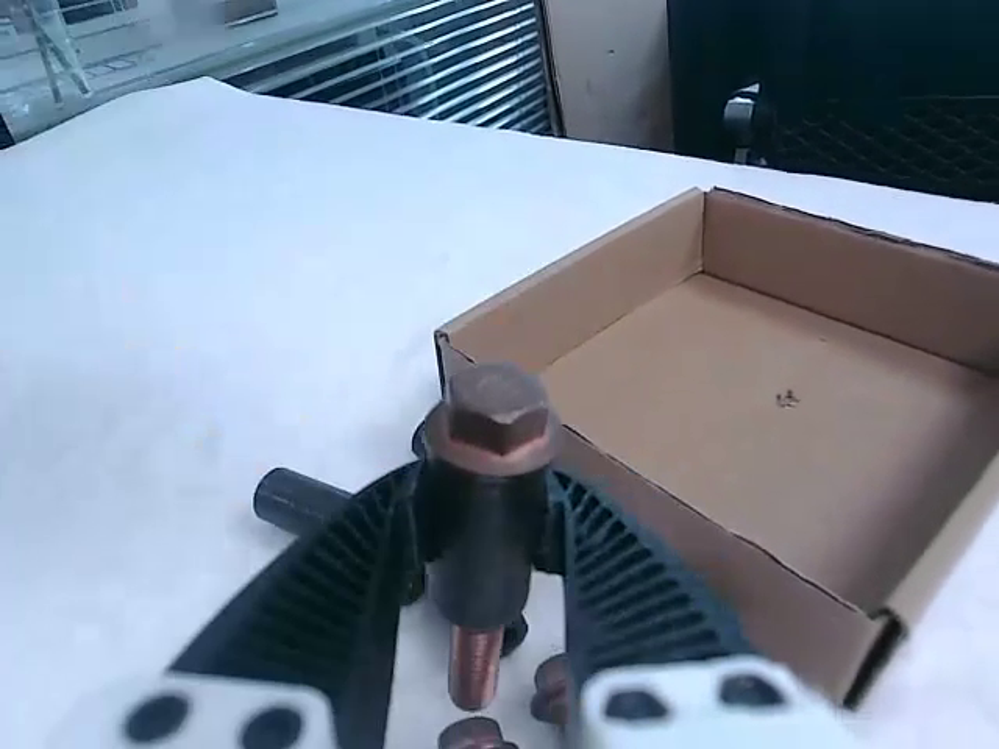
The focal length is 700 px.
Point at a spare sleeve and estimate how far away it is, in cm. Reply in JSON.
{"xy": [300, 500], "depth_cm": 21.9}
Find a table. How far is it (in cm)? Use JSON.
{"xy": [189, 281], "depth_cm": 36.3}
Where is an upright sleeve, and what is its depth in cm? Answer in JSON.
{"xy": [481, 546], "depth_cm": 11.1}
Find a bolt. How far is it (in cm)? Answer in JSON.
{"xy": [492, 409], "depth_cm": 10.0}
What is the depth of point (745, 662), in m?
0.081
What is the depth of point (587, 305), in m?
0.281
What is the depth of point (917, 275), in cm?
26.0
